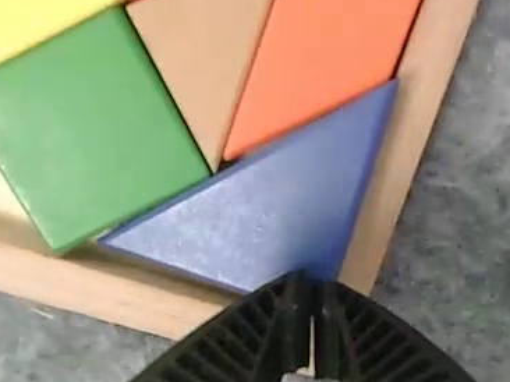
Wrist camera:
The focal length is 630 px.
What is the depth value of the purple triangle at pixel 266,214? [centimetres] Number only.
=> 12.4
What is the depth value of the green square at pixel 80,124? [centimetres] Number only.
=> 12.0
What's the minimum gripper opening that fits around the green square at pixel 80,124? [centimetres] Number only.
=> 3.6
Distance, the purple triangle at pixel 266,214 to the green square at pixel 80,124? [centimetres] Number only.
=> 3.9
